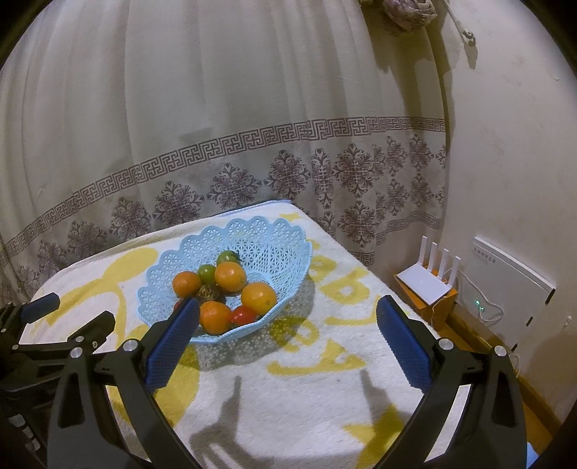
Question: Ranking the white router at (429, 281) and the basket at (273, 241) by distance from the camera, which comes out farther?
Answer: From the camera's viewpoint, the farther of the white router at (429, 281) and the basket at (273, 241) is the white router.

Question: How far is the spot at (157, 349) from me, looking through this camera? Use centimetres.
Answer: Looking through the camera, the spot at (157, 349) is about 6.4 cm away.

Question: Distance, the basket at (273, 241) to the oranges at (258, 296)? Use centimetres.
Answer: A straight line from the basket at (273, 241) to the oranges at (258, 296) would be 10.6 cm long.

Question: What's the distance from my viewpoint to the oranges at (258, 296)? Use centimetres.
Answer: The oranges at (258, 296) sits 21.4 cm from the camera.

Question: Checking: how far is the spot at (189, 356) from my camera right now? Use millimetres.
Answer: The camera is separated from the spot at (189, 356) by 191 mm.

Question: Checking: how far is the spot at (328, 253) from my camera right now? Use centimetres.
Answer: Relative to the camera, the spot at (328, 253) sits at a depth of 31.5 cm.

